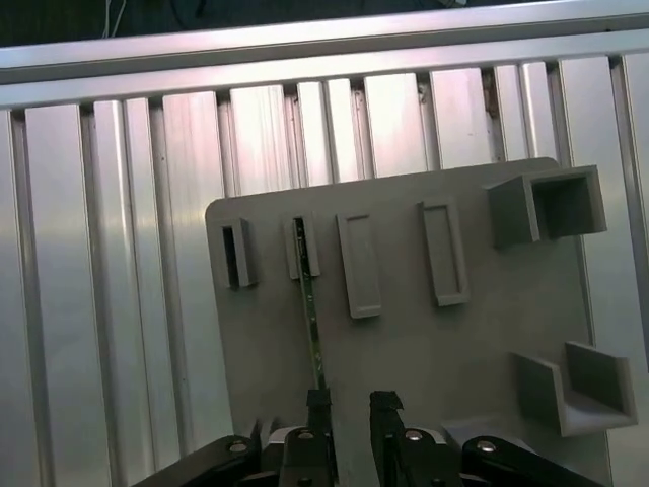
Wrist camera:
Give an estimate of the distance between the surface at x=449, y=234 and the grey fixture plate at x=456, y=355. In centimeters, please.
6.8 centimeters

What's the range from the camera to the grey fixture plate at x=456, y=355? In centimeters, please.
22.5 centimeters

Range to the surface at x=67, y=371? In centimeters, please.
22.6 centimeters

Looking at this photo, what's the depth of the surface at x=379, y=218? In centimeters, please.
22.5 centimeters

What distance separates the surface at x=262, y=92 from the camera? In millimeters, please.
237 millimeters

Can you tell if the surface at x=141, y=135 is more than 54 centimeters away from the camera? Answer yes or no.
no

